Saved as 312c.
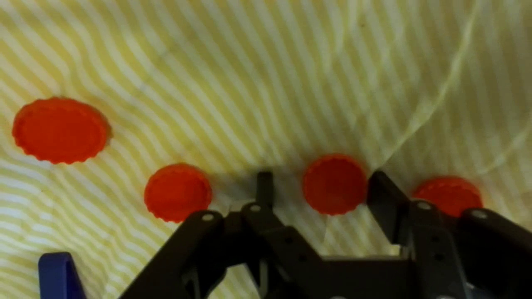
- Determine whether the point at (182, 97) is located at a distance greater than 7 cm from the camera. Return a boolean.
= true
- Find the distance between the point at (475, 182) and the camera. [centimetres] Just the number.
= 15.3
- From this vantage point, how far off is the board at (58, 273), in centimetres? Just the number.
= 16.7
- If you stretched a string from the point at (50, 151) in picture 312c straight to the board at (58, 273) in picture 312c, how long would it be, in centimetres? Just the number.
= 8.1
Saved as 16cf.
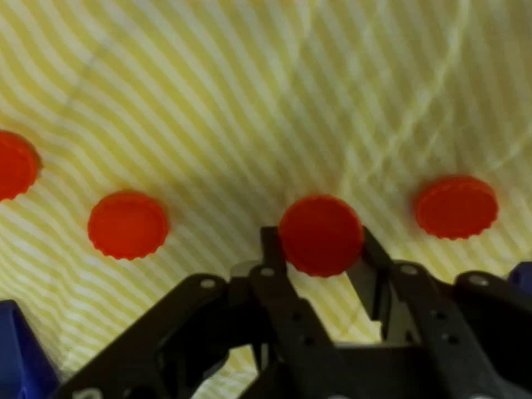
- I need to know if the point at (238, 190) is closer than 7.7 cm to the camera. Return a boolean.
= false
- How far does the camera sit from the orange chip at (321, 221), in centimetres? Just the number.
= 15.2
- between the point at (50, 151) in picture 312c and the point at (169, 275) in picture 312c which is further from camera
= point at (50, 151) in picture 312c
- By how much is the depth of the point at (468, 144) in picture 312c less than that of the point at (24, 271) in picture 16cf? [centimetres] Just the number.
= 3.2
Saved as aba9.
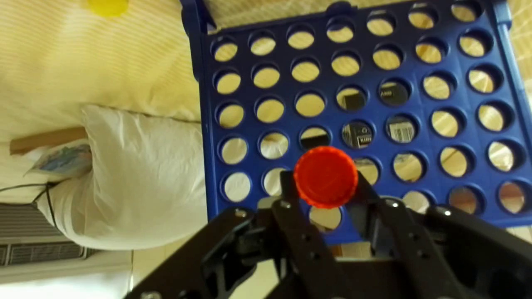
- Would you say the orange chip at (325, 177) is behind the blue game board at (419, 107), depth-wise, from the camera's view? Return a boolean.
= false
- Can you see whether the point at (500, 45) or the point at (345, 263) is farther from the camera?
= point at (500, 45)
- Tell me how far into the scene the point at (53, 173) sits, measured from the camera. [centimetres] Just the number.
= 61.9
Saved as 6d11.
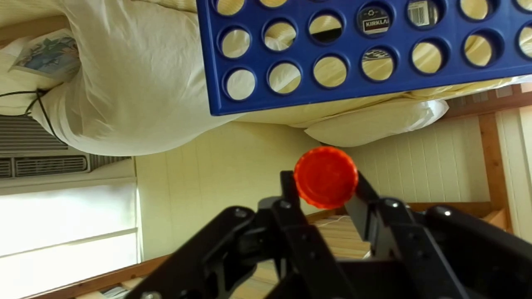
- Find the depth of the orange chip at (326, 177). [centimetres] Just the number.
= 15.0
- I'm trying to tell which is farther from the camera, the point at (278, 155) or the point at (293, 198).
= point at (278, 155)
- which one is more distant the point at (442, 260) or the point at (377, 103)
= point at (377, 103)
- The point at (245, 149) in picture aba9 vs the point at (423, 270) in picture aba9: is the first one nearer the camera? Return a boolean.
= false
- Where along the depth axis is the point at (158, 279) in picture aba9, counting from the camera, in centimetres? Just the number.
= 8.6
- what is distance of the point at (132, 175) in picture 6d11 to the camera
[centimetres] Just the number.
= 131.8
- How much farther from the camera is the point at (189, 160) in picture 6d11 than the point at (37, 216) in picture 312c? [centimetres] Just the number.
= 136.7
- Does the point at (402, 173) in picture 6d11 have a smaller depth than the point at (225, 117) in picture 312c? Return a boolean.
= false
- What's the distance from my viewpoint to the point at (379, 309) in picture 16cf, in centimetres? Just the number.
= 13.8
